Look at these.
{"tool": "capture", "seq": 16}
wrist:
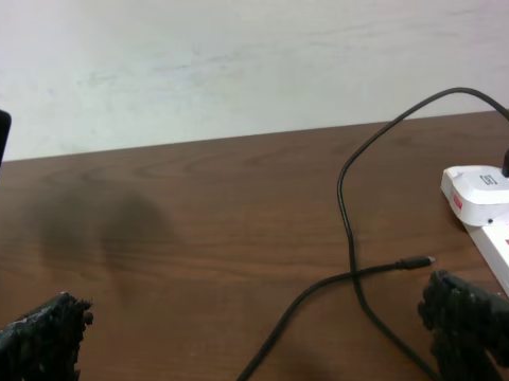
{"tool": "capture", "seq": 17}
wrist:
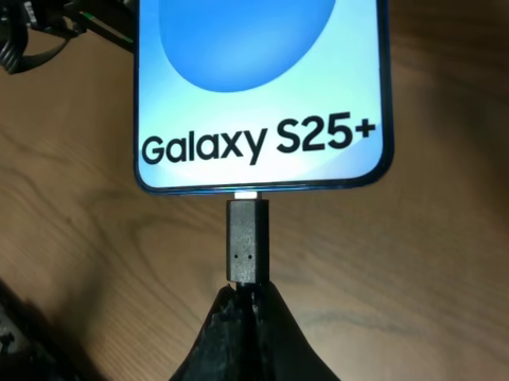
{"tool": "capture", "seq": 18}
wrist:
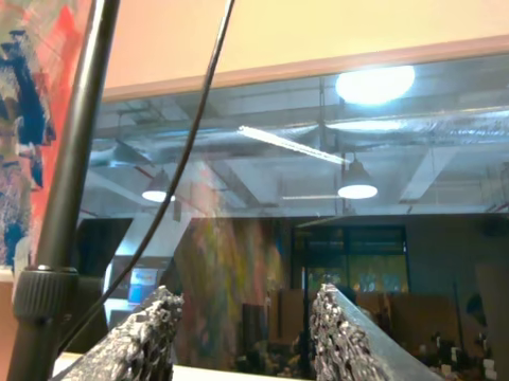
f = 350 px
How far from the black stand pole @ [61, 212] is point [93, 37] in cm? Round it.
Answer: 12
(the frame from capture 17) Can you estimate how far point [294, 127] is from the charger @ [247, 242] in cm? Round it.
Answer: 3
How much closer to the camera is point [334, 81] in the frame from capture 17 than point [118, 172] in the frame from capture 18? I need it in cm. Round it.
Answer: 237
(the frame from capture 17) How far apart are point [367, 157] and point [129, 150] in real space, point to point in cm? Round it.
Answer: 38
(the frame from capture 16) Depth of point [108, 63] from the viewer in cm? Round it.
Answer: 59
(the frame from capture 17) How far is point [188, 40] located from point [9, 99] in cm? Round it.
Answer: 64
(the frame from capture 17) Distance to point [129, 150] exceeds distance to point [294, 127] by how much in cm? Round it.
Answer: 33
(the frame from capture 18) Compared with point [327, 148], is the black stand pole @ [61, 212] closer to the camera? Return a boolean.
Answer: true
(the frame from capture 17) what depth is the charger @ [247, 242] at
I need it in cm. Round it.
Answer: 9
